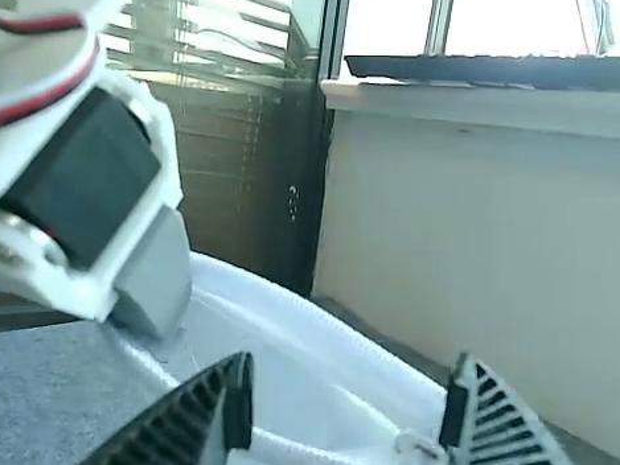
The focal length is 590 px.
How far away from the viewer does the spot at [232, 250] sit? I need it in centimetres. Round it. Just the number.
76

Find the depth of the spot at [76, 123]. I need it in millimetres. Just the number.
126

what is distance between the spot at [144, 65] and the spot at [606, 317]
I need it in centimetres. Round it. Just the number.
53

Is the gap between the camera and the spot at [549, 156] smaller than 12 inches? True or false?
false

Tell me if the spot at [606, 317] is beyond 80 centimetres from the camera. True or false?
false

